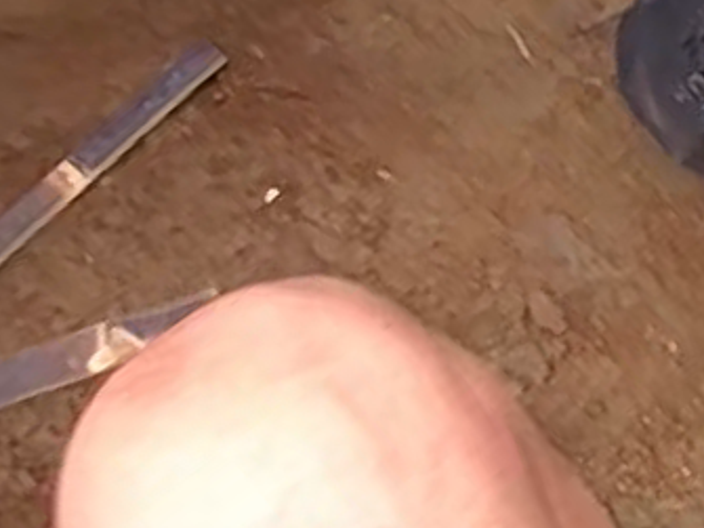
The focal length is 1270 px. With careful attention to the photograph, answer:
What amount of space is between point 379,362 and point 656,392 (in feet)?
1.502

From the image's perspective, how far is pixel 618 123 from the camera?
2.577 feet

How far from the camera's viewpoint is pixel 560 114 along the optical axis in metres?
0.793

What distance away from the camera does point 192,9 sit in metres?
0.841

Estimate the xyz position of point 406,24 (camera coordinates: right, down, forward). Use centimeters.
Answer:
(3.7, -15.5, 82.8)

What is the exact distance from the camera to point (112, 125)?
2.707 ft

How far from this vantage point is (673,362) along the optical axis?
0.743 m

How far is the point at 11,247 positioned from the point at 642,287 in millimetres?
389

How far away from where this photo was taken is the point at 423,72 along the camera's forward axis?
0.816m

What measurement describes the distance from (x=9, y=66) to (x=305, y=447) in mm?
611

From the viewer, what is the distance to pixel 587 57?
803 mm

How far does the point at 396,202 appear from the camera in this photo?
0.790 meters

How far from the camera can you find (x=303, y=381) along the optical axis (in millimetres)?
306

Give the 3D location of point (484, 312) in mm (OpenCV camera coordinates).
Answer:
(81, 29, 764)

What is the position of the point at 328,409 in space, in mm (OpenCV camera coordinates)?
(-5, 35, 302)
